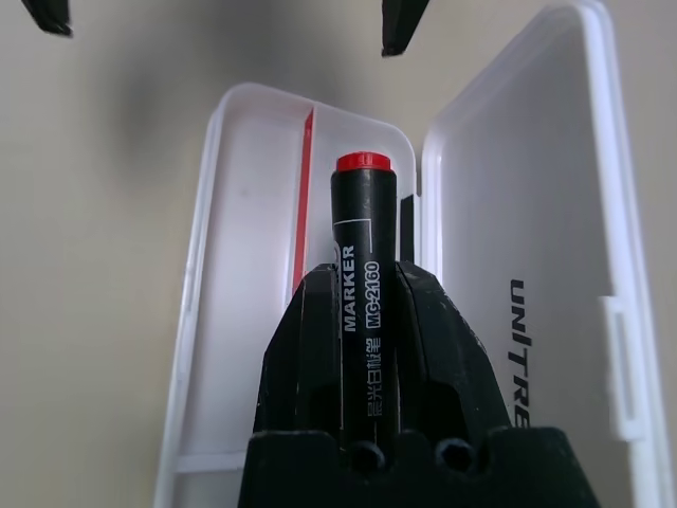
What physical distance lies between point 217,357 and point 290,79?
122 mm

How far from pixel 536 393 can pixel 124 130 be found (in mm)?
161

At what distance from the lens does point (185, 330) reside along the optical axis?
14.6 cm

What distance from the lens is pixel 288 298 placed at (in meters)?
0.162

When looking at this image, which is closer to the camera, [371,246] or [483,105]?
[371,246]

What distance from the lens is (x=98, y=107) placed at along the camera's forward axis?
153mm

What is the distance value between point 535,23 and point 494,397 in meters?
0.107

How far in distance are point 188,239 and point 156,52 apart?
0.077m

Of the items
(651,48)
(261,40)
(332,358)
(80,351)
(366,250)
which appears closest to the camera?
(332,358)

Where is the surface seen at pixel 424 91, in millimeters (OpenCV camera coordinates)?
(48, -83, 212)

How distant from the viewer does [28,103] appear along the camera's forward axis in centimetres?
14.4

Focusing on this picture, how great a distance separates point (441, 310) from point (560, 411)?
0.040m

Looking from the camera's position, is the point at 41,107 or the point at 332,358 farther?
the point at 41,107

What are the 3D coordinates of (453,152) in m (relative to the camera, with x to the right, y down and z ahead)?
(0.047, -0.039, 0.161)

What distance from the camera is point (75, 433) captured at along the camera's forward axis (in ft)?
0.427

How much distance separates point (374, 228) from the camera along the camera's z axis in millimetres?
110

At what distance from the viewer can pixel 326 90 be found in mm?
191

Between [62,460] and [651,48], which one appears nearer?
[62,460]

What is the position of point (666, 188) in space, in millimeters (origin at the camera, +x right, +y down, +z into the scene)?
(221, -42, 271)

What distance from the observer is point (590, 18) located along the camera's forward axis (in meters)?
0.102

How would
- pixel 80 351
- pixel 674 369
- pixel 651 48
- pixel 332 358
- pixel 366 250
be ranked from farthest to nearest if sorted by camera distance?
pixel 651 48
pixel 674 369
pixel 80 351
pixel 366 250
pixel 332 358

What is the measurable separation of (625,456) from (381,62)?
0.186 m

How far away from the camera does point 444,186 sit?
16.7cm
